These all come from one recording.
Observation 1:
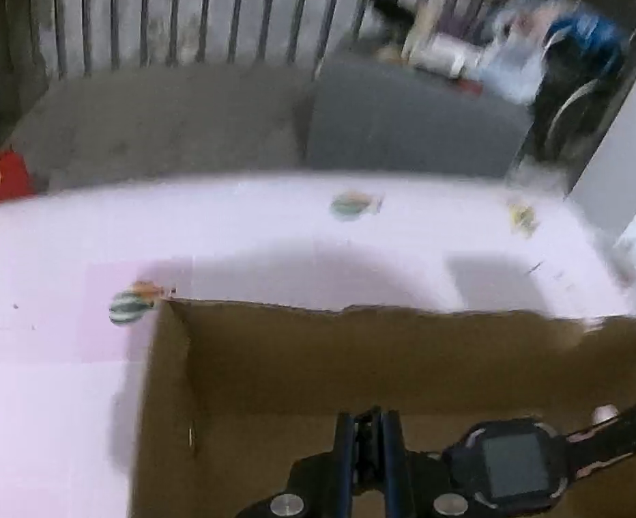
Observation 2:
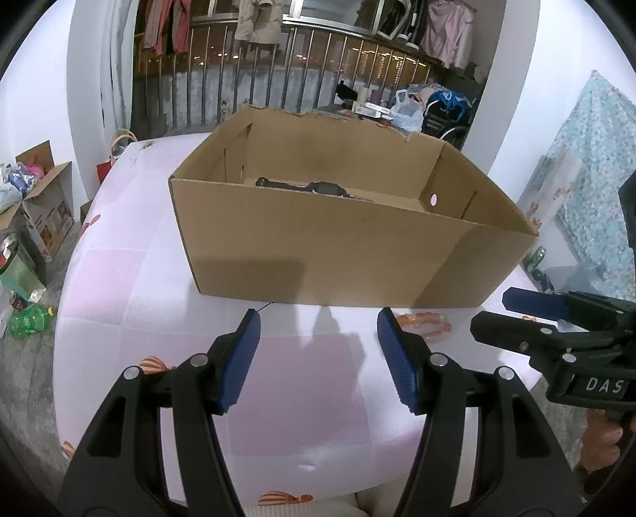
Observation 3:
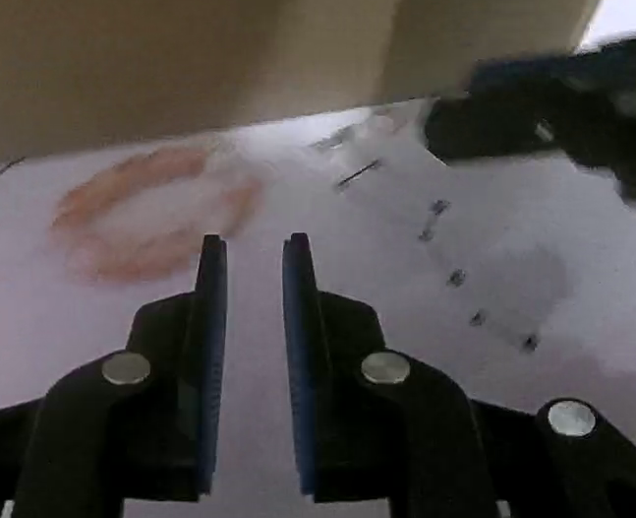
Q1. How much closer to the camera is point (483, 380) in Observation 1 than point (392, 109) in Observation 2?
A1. 87.3 cm

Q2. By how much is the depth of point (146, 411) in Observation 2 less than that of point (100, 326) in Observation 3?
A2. 9.7 cm

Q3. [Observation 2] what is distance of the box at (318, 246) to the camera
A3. approximately 15.5 cm

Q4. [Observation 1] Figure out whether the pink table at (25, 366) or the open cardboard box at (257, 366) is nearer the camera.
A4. the open cardboard box

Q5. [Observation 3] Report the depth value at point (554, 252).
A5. approximately 19.2 cm

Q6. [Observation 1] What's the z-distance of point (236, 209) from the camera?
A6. approximately 38.1 cm

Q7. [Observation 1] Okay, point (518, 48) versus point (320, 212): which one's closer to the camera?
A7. point (320, 212)

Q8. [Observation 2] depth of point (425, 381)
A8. approximately 6.8 cm

